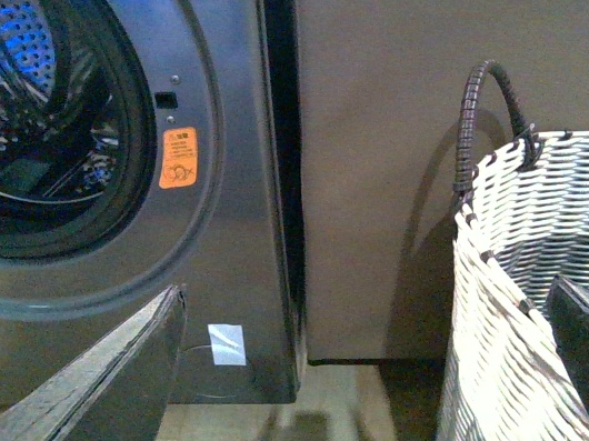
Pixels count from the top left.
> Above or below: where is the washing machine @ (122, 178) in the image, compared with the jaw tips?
above
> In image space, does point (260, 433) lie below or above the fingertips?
below
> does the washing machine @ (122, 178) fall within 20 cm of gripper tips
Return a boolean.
false
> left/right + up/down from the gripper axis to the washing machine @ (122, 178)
left: 20.5 cm, then down: 13.8 cm
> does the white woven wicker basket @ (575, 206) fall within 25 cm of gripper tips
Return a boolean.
false
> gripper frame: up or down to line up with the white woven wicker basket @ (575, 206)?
down
